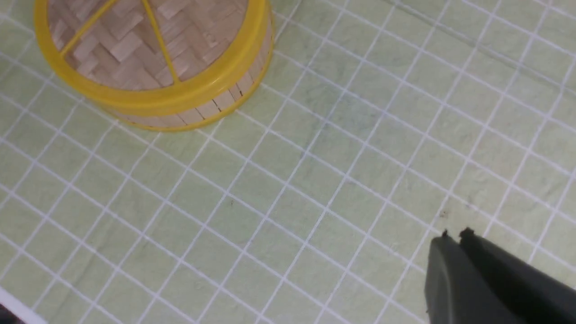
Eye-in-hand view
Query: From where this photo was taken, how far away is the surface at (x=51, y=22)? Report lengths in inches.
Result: Approximately 14.9 in.
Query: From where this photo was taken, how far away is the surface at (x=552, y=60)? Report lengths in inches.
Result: Approximately 17.4 in.
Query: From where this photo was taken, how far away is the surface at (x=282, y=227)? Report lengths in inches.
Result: Approximately 16.3 in.
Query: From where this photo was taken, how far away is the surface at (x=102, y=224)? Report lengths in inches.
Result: Approximately 16.3 in.
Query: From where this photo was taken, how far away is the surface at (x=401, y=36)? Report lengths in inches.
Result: Approximately 17.9 in.
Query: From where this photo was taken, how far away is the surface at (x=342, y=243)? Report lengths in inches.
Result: Approximately 16.1 in.
